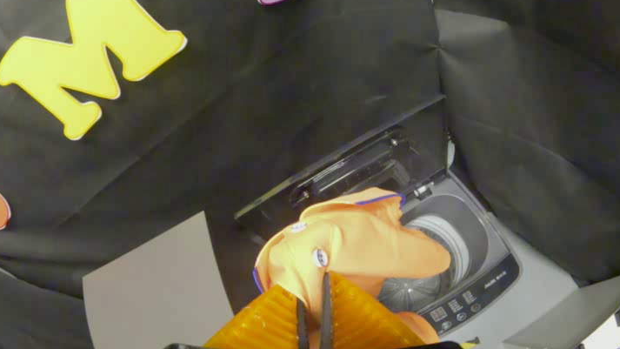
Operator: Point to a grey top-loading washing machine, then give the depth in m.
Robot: (492,266), 0.393 metres
